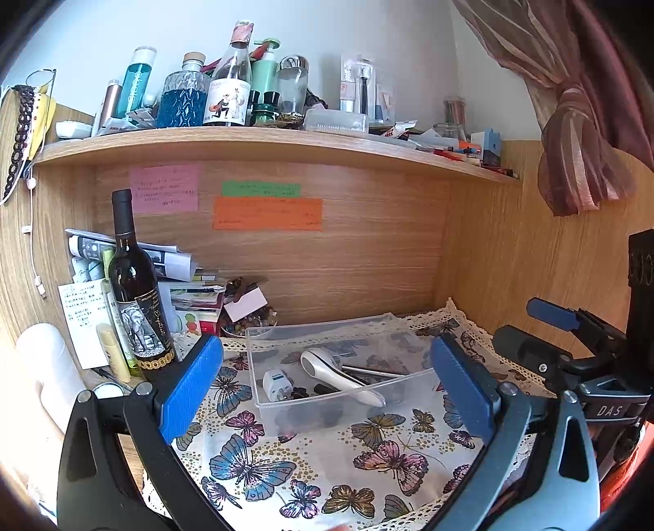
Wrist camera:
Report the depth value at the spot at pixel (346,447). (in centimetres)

~24.2 centimeters

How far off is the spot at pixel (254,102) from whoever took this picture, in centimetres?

~28.0 centimeters

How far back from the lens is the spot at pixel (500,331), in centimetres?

~11.6 centimeters

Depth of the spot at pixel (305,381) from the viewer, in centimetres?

~35.5 centimeters

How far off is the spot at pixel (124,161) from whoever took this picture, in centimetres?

~28.2 centimeters

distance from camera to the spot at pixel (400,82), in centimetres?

~44.5 centimeters

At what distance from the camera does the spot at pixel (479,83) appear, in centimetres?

~41.1 centimeters

